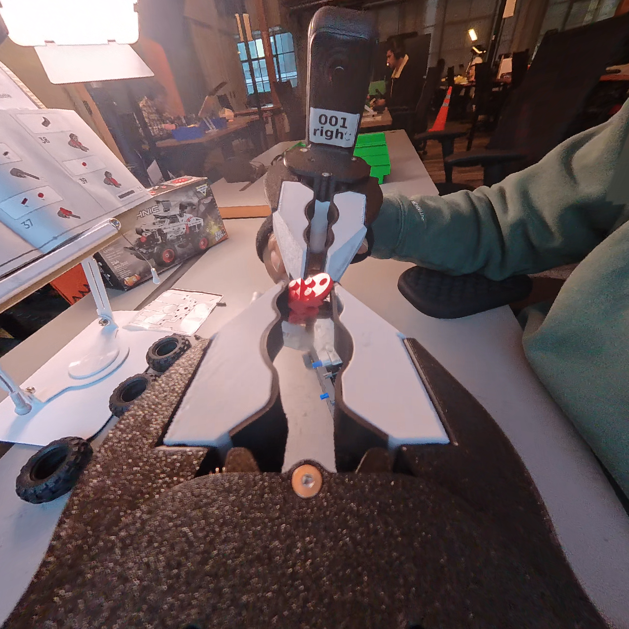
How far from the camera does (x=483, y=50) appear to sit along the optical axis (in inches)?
178.27

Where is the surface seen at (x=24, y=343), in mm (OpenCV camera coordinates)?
(-478, 47, 436)

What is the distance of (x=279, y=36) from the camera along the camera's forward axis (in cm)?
467.8

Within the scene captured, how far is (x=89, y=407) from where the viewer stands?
32.0cm

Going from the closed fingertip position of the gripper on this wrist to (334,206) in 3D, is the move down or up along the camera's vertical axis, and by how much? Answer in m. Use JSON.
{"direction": "up", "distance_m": 0.064}

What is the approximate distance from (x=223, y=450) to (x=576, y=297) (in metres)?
0.33

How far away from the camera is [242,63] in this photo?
14.602ft

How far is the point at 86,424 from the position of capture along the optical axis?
0.992 feet

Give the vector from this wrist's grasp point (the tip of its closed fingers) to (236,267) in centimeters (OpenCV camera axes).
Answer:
(-16.4, -8.3, 40.0)

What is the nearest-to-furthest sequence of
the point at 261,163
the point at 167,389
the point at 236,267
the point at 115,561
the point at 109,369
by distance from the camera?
the point at 115,561
the point at 167,389
the point at 109,369
the point at 236,267
the point at 261,163

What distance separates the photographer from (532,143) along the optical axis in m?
0.98

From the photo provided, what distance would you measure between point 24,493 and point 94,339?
231mm

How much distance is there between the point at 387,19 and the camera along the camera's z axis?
15.752 feet

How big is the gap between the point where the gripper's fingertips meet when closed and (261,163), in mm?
1206

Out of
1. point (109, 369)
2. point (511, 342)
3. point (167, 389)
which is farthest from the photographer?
point (109, 369)

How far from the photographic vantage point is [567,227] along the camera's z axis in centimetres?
31.2

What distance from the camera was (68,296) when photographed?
1.73 metres

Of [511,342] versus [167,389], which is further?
[511,342]

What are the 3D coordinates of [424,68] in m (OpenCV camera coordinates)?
(1.587, -3.566, 3.822)

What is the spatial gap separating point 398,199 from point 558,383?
0.26 metres

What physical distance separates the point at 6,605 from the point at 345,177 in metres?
0.41

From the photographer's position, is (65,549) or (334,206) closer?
(65,549)

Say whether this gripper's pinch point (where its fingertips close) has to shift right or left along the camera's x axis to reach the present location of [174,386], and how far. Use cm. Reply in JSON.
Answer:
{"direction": "left", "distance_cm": 4.1}

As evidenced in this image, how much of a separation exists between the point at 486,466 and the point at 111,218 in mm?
434

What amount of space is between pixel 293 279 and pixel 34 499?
1.013ft

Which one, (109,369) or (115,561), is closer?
(115,561)

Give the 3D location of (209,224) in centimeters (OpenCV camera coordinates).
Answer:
(-24.6, -21.1, 61.7)
